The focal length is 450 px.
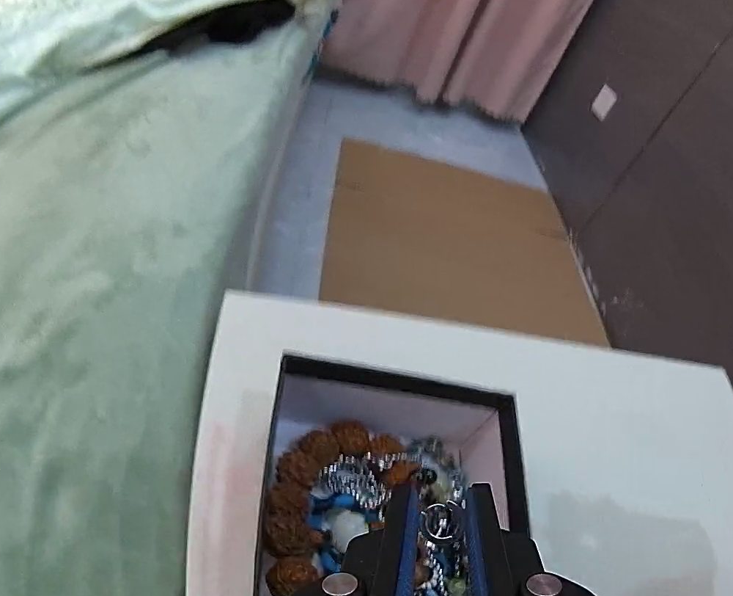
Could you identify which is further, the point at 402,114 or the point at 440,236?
the point at 402,114

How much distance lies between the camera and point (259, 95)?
45.4 centimetres

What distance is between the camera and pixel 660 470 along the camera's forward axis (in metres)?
0.243

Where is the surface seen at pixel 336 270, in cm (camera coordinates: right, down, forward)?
(-6.1, -5.5, 90.1)

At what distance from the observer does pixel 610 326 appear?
3.155 feet

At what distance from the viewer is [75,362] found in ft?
0.683

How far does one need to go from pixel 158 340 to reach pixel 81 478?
87 mm

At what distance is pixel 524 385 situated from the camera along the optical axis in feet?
0.867

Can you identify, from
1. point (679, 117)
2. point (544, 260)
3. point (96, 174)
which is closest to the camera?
point (96, 174)

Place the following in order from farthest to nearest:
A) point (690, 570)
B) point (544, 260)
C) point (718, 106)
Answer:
point (544, 260)
point (718, 106)
point (690, 570)

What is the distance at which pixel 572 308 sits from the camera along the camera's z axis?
99.6 cm

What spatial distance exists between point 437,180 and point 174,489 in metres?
1.139

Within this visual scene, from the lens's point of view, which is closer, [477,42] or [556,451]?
[556,451]

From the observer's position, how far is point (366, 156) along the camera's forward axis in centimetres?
120.9

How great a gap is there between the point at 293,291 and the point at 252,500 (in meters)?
0.670

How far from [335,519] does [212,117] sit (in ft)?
1.229

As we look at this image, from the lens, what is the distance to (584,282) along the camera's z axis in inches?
42.50

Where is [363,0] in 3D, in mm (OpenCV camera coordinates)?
(-50, -950, 1210)

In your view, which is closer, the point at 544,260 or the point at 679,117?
the point at 679,117

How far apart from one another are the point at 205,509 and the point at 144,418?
0.192ft

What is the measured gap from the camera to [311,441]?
18.9 cm

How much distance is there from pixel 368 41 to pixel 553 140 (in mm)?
693

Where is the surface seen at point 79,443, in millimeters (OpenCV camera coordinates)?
(-145, 62, 182)
